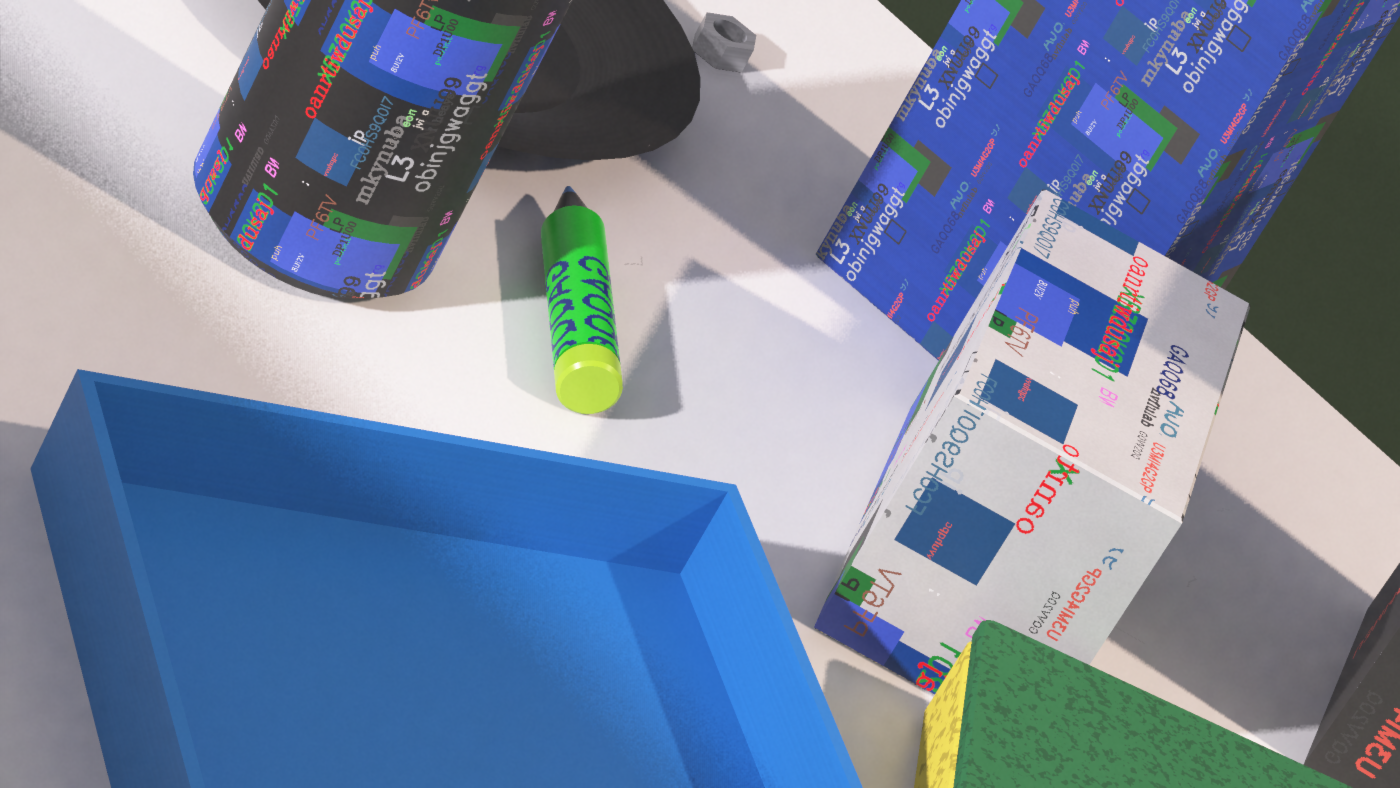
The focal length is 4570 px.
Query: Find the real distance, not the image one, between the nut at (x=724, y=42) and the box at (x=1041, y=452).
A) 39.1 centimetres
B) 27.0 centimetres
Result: B
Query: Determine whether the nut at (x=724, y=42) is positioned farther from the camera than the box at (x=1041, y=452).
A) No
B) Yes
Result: B
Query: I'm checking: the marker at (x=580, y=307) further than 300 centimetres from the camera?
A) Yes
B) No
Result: B
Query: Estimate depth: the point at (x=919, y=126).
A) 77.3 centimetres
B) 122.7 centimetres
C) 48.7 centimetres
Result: B
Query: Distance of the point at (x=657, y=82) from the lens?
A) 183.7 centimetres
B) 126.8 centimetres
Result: B
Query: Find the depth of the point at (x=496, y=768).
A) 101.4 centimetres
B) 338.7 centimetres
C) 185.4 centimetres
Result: A
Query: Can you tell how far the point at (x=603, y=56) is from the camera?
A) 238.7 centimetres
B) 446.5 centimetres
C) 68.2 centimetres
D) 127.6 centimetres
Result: D
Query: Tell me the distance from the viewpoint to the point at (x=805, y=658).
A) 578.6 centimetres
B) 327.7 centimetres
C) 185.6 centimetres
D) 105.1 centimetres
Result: D
